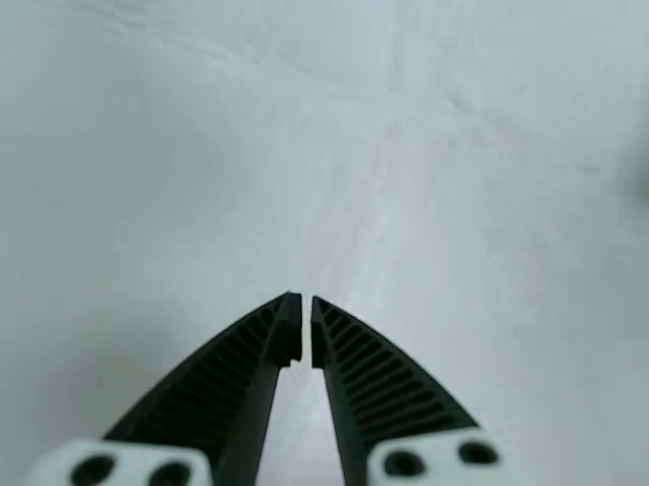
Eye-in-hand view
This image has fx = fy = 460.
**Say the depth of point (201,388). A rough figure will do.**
It's 9 cm away.

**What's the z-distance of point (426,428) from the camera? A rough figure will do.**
Close to 8 cm.

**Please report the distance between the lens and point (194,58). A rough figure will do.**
Around 20 cm.

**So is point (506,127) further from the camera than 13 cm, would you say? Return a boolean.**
true

